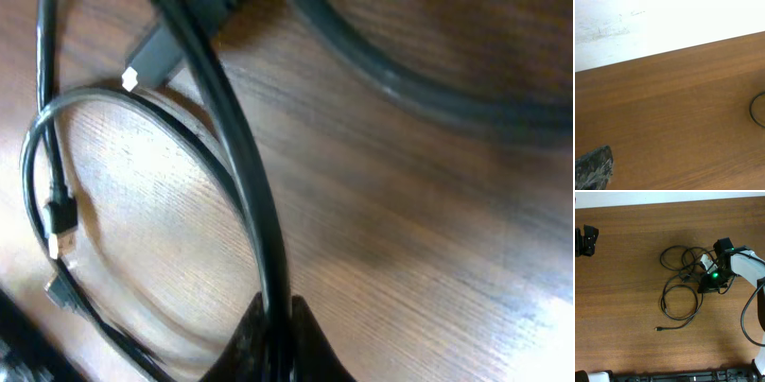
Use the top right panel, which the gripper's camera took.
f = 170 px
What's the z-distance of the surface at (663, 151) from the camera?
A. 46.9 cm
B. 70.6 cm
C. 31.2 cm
A. 46.9 cm
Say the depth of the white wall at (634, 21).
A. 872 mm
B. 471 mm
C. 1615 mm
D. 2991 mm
B. 471 mm
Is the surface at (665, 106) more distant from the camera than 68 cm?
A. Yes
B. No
B. No
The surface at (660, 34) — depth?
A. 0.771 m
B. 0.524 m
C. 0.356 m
B. 0.524 m
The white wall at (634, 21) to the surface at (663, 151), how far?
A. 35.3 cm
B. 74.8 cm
A. 35.3 cm
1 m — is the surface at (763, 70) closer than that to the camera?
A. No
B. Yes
B. Yes
